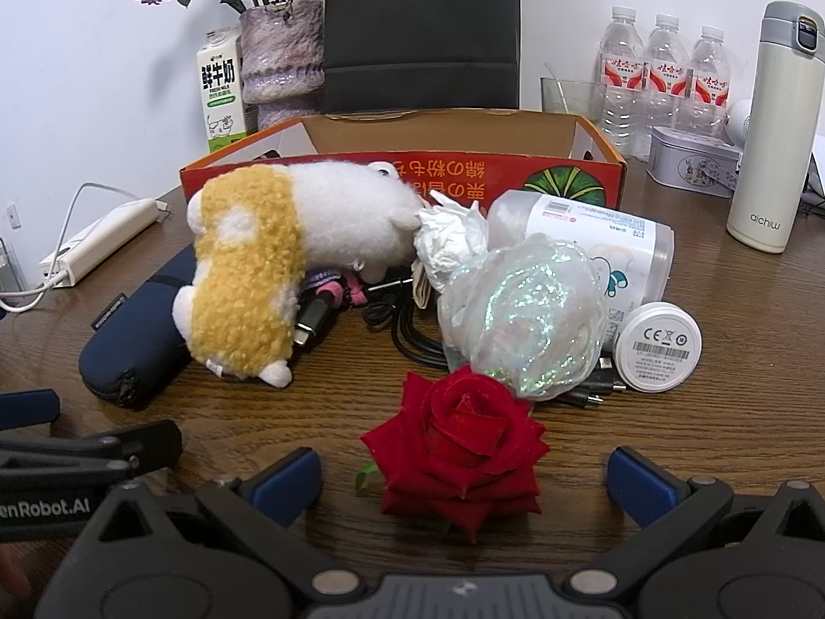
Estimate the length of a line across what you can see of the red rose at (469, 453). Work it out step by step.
Real span ≈ 4.7 cm
Endpoints: (380, 425), (535, 475)
Span in the image = sqrt((535 - 380)^2 + (475 - 425)^2) = 163 px
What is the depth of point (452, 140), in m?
0.443
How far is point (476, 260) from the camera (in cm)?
16.5
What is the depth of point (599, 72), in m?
0.484
